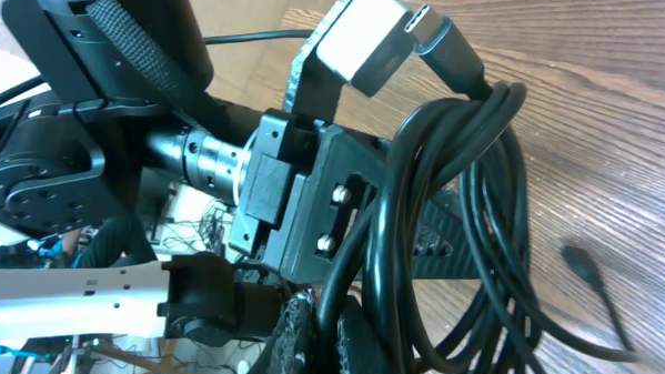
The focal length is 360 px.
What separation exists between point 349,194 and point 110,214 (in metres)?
0.145

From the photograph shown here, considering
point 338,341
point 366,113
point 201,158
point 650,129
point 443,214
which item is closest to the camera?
point 338,341

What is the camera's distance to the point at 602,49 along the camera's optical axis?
286 millimetres

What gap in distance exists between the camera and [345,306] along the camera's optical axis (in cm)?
8.3

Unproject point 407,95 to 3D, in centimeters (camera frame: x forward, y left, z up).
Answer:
(44.1, -9.3, 11.2)

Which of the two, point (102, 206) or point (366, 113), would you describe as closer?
point (102, 206)

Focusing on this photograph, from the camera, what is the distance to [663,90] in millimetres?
248

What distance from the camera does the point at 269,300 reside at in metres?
0.428

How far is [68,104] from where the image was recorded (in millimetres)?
173

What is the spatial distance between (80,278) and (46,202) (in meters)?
0.186

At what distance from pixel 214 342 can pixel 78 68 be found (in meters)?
0.316

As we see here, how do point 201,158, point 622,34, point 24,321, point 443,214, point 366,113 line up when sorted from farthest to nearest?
point 366,113 > point 24,321 > point 622,34 > point 201,158 > point 443,214

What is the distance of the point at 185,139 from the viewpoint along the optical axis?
18.9 cm

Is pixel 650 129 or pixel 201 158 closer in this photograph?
pixel 201 158

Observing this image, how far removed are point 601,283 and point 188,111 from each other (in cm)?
28.1

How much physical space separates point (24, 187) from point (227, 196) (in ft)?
0.335

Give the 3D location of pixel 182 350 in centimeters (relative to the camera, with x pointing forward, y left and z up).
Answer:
(227.5, 94.1, -102.5)

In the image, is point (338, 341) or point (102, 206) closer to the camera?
point (338, 341)

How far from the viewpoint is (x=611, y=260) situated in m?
0.243

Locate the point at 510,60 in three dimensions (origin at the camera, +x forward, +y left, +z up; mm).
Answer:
(347, -174, 124)

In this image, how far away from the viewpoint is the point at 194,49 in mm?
169

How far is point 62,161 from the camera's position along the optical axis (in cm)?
18.6

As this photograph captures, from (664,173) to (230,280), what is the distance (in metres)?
0.386
